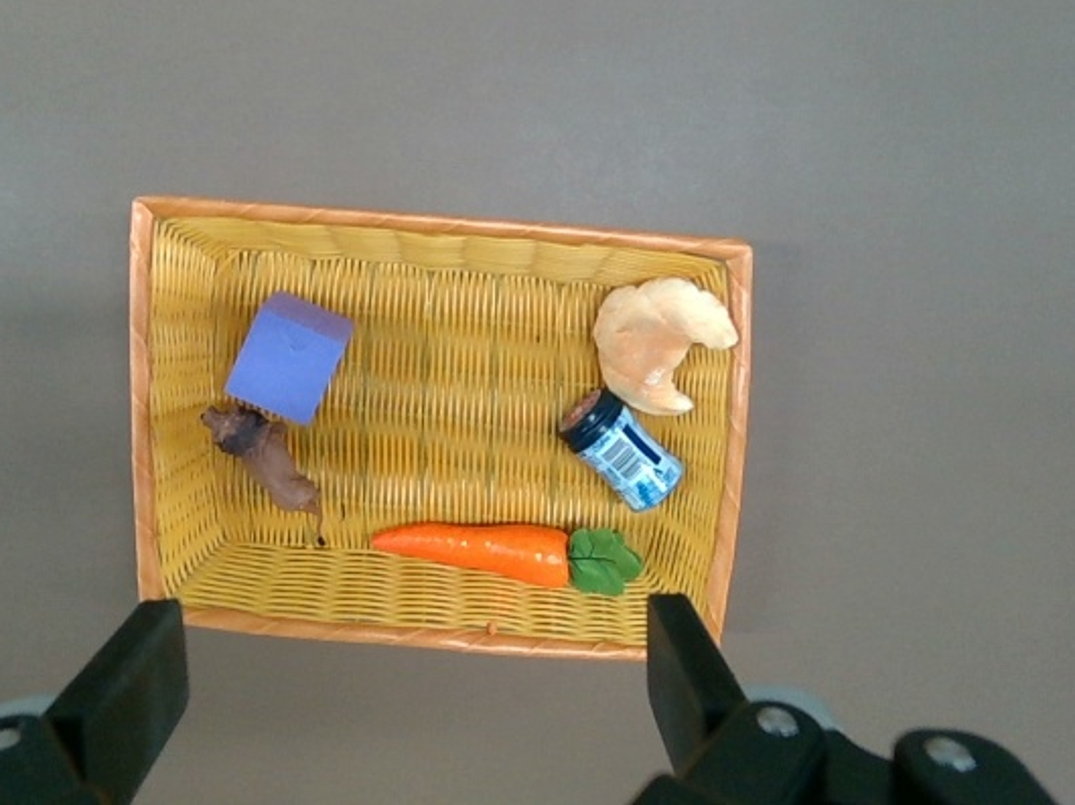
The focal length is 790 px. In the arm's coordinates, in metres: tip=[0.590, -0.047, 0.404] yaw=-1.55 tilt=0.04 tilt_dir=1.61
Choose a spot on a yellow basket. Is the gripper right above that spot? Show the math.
Yellow basket: at (469, 357)
Going straight down, the gripper lands at: (470, 339)
Offset right in the picture ≈ -0.001 m
Offset up in the picture ≈ -0.013 m
Picture right, in the arm's axes = (cos(yaw), sin(yaw)) = (cos(-1.55), sin(-1.55)) = (0.021, -1.000)
Picture up, in the arm's axes = (-sin(yaw), cos(yaw)) = (1.000, 0.021)
Move = offset right × picture right + offset up × picture up = -0.001 × (0.021, -1.000) + (-0.013) × (1.000, 0.021) = (-0.013, 0.001) m
New position = tip + move = (0.590, -0.047) + (-0.013, 0.001) = (0.577, -0.046) m
Distance to move = √((-0.013)² + 0.001²) = 0.013 m
Lined up (within 0.02 m)? 0.013 < 0.02, so yes
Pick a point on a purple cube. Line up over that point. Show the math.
Purple cube: at (297, 339)
Going straight down, the gripper lands at: (470, 339)
Offset right in the picture ≈ -0.108 m
Offset up in the picture ≈ 0.010 m
Picture right, in the arm's axes = (cos(yaw), sin(yaw)) = (cos(-1.55), sin(-1.55)) = (0.021, -1.000)
Picture up, in the arm's axes = (-sin(yaw), cos(yaw)) = (1.000, 0.021)
Move = offset right × picture right + offset up × picture up = -0.108 × (0.021, -1.000) + 0.010 × (1.000, 0.021) = (0.008, 0.108) m
New position = tip + move = (0.590, -0.047) + (0.008, 0.108) = (0.598, 0.061) m
Distance to move = √(0.008² + 0.108²) = 0.108 m
Lined up before the move (within 0.02 m)? 0.108 ≥ 0.02, so no
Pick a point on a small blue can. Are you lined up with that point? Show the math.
Small blue can: at (603, 430)
Going straight down, the gripper lands at: (470, 339)
Offset right in the picture ≈ 0.089 m
Offset up in the picture ≈ -0.057 m
Picture right, in the arm's axes = (cos(yaw), sin(yaw)) = (cos(-1.55), sin(-1.55)) = (0.021, -1.000)
Picture up, in the arm's axes = (-sin(yaw), cos(yaw)) = (1.000, 0.021)
Move = offset right × picture right + offset up × picture up = 0.089 × (0.021, -1.000) + (-0.057) × (1.000, 0.021) = (-0.055, -0.090) m
New position = tip + move = (0.590, -0.047) + (-0.055, -0.090) = (0.535, -0.137) m
Distance to move = √((-0.055)² + (-0.090)²) = 0.105 m
Lined up (within 0.02 m)? 0.105 ≥ 0.02, so no
